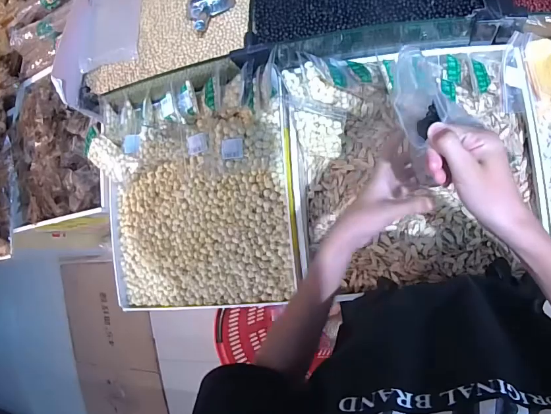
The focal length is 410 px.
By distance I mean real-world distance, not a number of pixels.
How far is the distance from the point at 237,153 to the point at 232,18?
256 millimetres

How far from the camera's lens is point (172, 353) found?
1.839 metres

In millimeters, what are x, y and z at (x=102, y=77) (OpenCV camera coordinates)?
(-377, -257, 764)

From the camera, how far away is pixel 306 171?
0.744m

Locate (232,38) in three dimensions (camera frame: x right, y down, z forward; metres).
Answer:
(-0.092, -0.295, 0.685)

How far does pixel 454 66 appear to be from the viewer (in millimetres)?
605

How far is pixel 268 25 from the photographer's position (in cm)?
64.2

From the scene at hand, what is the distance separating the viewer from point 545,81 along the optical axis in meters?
0.551

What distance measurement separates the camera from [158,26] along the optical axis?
0.717m

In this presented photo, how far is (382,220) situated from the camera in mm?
451

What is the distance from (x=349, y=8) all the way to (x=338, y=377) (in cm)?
52.8

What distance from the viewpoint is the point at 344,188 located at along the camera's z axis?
2.281 feet

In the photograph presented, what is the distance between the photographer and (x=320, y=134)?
25.21 inches

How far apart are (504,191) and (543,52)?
454mm

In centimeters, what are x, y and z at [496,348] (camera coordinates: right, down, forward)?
(18.6, 12.6, 29.9)
